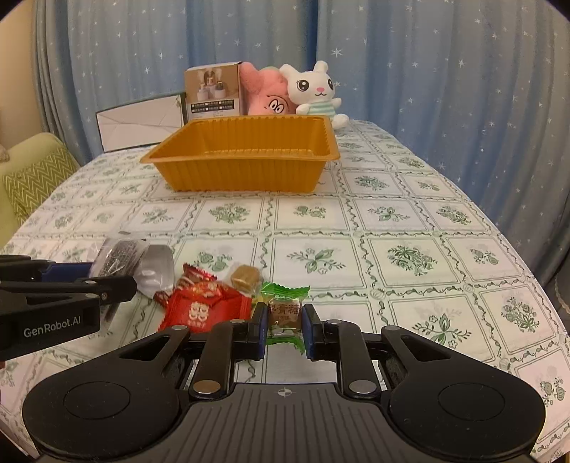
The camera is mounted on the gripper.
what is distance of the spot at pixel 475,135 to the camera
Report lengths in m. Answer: The distance between the lens and the spot at pixel 475,135 is 0.66 m.
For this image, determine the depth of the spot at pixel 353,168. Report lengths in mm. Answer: In this image, the depth of the spot at pixel 353,168 is roughly 421 mm.
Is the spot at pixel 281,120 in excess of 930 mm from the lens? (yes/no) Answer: No.
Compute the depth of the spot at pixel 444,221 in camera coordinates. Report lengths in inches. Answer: The range from the camera to the spot at pixel 444,221 is 12 in.
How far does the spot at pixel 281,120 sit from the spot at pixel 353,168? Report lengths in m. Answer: From the spot at pixel 353,168 to the spot at pixel 281,120 it is 0.16 m.
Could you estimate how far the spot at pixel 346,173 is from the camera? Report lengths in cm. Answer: The range from the camera to the spot at pixel 346,173 is 41 cm.
